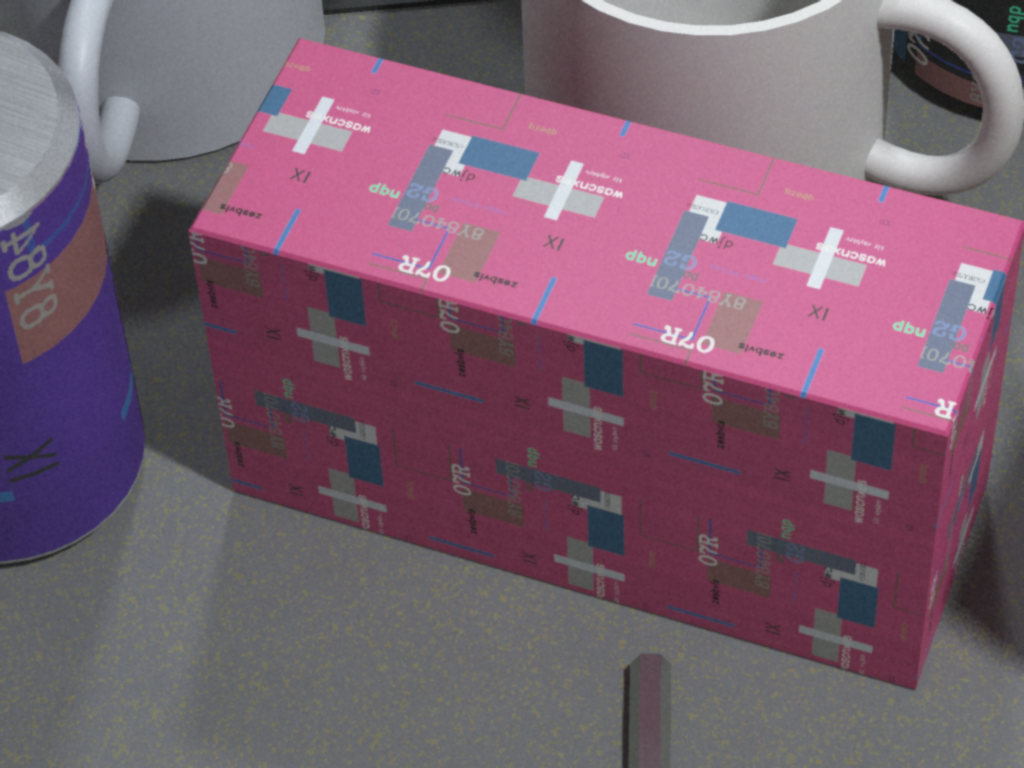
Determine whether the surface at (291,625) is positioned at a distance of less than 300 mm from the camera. No
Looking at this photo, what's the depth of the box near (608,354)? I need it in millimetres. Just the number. 663
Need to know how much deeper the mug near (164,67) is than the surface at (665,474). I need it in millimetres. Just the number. 109
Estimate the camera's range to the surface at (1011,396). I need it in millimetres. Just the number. 770
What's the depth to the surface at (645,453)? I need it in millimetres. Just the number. 686
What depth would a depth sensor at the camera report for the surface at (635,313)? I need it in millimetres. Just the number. 665
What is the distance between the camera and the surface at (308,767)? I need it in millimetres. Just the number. 712
